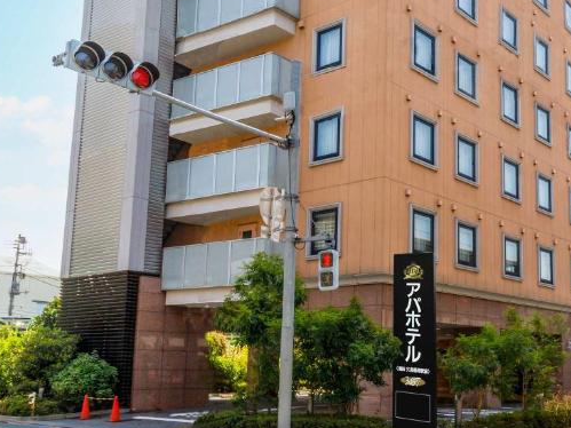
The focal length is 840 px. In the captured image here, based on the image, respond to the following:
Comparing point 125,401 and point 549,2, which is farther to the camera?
point 549,2

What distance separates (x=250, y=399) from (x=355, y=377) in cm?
327

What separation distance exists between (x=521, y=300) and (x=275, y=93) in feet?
42.5

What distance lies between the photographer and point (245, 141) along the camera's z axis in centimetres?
3089

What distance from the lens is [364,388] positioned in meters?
24.8

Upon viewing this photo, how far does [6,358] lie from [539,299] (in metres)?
20.2

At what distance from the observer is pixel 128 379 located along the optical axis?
29720 millimetres

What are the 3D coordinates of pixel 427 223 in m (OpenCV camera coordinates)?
(4.60, 0.31, 27.04)

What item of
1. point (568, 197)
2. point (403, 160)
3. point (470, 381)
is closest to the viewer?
point (470, 381)

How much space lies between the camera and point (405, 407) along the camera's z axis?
58.4 feet

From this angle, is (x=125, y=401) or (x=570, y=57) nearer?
(x=125, y=401)

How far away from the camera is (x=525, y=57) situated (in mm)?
34933

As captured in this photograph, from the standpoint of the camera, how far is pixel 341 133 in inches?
1042

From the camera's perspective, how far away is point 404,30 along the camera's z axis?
26472 mm

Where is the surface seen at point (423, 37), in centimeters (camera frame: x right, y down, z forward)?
(467, -597, 2768)

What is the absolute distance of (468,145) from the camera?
98.3ft

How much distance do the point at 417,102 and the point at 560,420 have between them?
10462mm

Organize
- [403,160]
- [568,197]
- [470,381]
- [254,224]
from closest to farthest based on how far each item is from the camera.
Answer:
[470,381] < [403,160] < [254,224] < [568,197]

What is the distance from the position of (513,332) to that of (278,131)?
11.9 metres

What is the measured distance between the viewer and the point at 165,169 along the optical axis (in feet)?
104

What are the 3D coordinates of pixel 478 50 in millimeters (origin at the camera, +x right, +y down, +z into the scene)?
(7370, -6202, 31116)

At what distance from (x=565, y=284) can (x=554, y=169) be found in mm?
5045

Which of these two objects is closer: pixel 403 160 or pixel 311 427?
pixel 311 427
